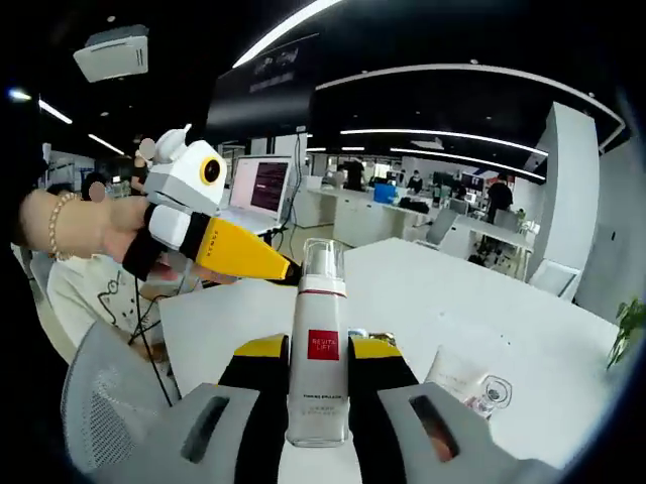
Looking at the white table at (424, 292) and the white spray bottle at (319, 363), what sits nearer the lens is the white spray bottle.
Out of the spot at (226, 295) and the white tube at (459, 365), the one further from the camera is the spot at (226, 295).
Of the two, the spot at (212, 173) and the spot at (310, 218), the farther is the spot at (310, 218).
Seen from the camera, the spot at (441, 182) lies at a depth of 175.2 in.
